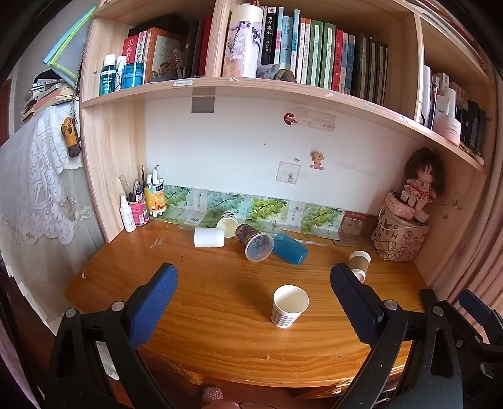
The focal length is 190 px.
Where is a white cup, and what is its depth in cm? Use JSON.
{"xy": [209, 238], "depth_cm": 56.0}
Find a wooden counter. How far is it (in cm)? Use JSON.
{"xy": [220, 327], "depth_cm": 35.8}
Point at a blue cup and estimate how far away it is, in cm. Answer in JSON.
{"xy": [290, 252], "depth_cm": 54.1}
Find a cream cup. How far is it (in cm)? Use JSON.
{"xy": [227, 222], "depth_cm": 61.8}
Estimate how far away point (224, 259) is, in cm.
54.9
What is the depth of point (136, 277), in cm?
43.7
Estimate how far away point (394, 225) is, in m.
0.54
